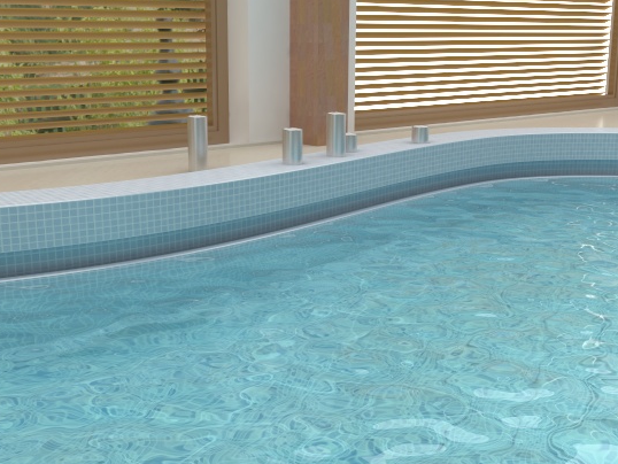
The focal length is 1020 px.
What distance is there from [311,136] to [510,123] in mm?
2481

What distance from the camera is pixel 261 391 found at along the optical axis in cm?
321

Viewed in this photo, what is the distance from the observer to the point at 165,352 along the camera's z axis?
359 cm

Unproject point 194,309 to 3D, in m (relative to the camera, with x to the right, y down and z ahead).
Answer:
(-0.46, 0.31, 4.11)

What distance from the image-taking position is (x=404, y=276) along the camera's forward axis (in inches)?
184

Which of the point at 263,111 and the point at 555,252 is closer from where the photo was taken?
the point at 555,252

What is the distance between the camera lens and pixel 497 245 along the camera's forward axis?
5.33m

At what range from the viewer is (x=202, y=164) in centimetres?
597

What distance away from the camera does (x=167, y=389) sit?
322 centimetres

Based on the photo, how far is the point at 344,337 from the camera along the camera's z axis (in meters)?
3.76

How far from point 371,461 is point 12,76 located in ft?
45.5

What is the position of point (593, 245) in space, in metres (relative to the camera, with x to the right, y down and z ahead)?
(1.51, 0.07, 5.35)

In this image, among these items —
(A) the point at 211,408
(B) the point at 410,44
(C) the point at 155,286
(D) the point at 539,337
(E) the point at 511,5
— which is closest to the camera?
(A) the point at 211,408

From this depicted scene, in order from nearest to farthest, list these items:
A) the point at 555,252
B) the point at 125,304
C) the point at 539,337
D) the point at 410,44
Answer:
1. the point at 539,337
2. the point at 125,304
3. the point at 555,252
4. the point at 410,44

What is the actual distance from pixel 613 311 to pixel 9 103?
13.2 ft

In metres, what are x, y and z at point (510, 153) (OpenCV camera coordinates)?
(1.47, -0.57, 7.43)

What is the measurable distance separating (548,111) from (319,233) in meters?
5.16

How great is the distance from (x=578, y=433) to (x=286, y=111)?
15.9 ft

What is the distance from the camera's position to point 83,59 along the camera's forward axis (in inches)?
268

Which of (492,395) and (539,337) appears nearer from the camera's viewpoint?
(492,395)

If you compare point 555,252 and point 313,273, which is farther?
point 555,252

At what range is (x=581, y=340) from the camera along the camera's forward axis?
3.73m

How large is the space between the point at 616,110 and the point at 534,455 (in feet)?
27.2
